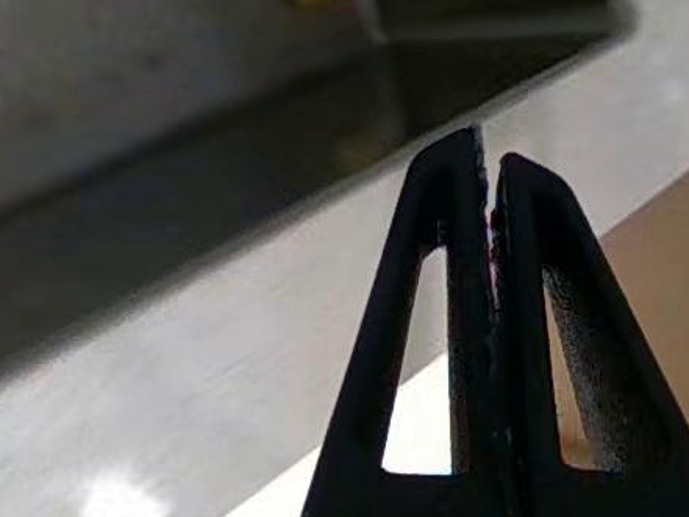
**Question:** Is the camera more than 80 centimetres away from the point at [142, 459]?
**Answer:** No

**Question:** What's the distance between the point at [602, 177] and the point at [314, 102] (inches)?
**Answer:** The distance is about 8.1 inches.

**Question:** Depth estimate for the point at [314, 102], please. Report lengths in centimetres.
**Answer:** I'd say 69.3 centimetres.

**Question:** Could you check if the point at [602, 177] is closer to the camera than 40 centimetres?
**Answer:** No

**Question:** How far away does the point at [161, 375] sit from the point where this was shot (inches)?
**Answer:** Roughly 15.8 inches from the viewpoint.

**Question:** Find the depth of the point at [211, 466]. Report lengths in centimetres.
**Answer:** Looks like 41.8 centimetres.

